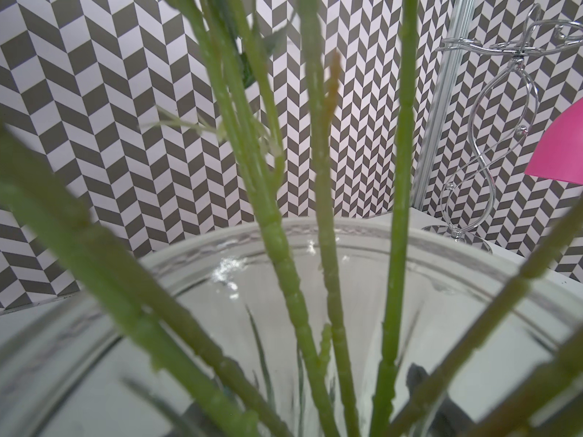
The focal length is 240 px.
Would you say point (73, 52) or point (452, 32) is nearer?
point (73, 52)

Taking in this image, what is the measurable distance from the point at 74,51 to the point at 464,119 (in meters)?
0.773

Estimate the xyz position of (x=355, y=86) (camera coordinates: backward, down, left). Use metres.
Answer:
(-0.501, -0.252, -0.134)

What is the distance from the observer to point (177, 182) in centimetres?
40.7

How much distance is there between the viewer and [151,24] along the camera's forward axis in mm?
325

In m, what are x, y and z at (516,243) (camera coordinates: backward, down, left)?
(-0.590, 0.059, -0.571)

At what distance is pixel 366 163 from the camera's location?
60.2 centimetres

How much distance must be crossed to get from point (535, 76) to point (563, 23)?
8.5cm

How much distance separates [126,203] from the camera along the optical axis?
14.98 inches

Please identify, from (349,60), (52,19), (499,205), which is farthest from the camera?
(499,205)

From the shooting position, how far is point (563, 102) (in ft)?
1.571

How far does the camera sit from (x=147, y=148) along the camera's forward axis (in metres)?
0.369

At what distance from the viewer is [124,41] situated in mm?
317

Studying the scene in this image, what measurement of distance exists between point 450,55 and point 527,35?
0.141 metres

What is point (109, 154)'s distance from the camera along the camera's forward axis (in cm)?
34.9

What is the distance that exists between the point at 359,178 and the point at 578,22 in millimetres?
487

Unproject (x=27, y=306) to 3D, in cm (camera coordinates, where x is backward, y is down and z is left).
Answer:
(-36.4, 11.7, 37.5)

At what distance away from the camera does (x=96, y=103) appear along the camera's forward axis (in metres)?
0.324

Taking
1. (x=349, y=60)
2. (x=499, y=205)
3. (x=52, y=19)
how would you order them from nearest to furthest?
1. (x=52, y=19)
2. (x=349, y=60)
3. (x=499, y=205)

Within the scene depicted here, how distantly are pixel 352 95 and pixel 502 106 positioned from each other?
0.373 m

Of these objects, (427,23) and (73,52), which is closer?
(73,52)

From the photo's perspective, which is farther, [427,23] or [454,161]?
[454,161]

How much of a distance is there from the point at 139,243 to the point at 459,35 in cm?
80.4
